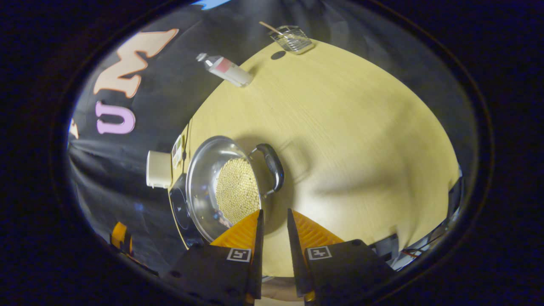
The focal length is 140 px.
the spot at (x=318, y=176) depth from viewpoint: 215 mm
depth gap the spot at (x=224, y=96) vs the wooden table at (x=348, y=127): 238 mm
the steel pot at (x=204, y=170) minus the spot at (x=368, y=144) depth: 150 mm
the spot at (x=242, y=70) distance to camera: 317 mm
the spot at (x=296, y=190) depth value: 232 mm
